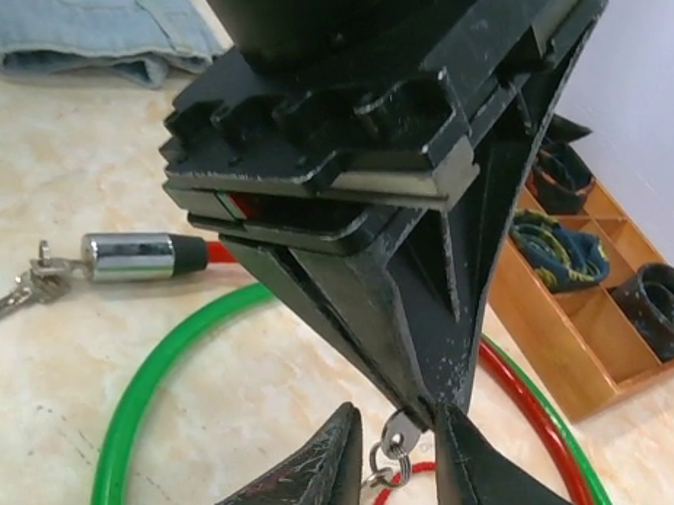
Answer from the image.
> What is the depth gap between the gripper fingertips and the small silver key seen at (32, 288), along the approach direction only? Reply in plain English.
Only counting the approach direction, the small silver key seen at (32, 288) is forward of the fingertip plane by 4.4 in.
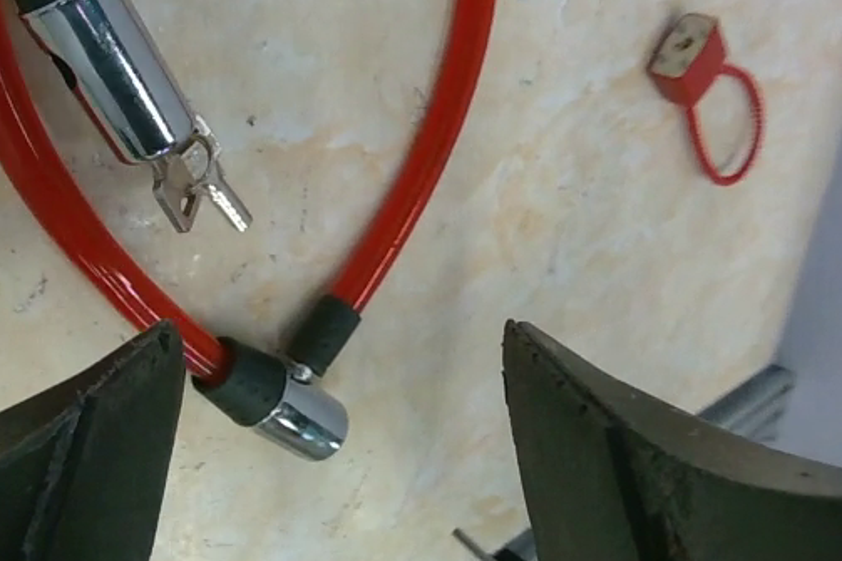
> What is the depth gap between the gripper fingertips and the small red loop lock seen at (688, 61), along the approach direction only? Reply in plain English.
Only counting the approach direction, the small red loop lock seen at (688, 61) is forward of the fingertip plane by 7.1 in.
